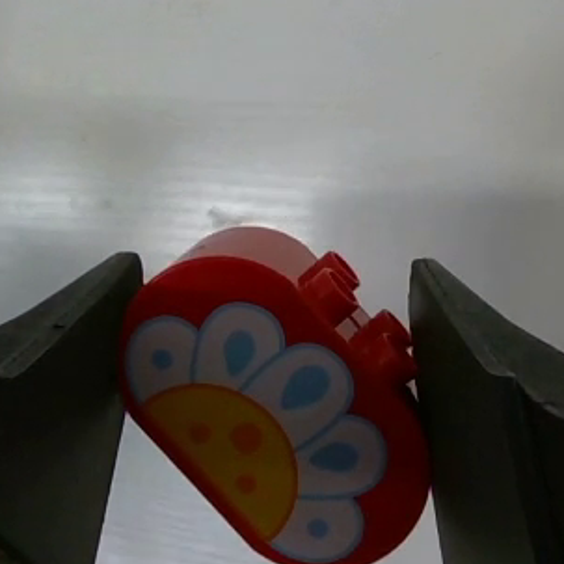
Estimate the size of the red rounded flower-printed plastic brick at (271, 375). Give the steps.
Actual span: about 6.0 cm
Edges: (170, 266), (413, 528)
Span in pixels = sqrt((413 - 170)^2 + (528 - 266)^2) = 357 px
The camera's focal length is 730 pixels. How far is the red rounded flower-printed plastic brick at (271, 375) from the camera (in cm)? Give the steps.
Depth = focal length * actual span / span in pixels = 730 * 6.0 / 357 = 12.3 cm
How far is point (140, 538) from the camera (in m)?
0.280
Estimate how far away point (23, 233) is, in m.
0.288
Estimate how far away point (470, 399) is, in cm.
9.2
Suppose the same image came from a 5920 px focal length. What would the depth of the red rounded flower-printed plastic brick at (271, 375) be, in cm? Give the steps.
Depth = focal length * actual span / span in pixels = 5920 * 6.0 / 357 = 99.5 cm
